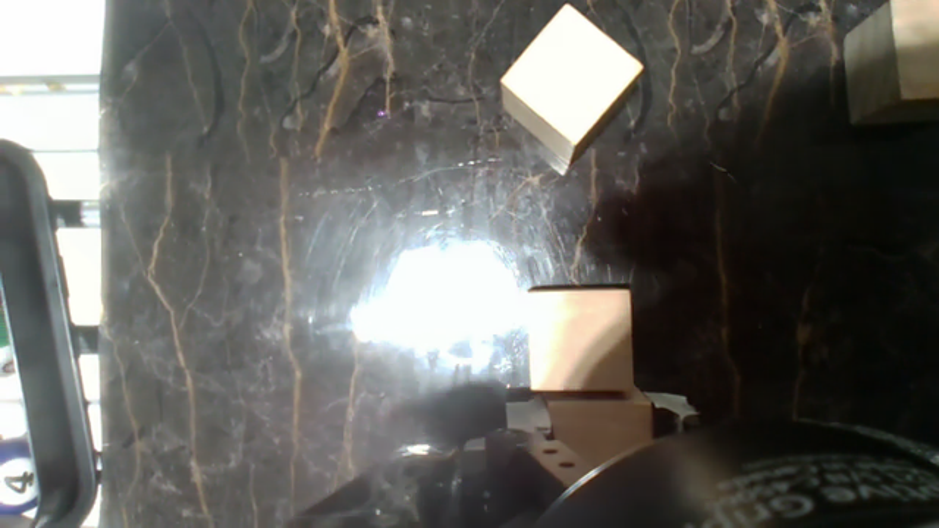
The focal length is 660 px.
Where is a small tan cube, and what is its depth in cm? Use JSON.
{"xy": [572, 74], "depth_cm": 19.4}
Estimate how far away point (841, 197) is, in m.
0.217
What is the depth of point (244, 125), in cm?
23.1
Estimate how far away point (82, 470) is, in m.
0.233
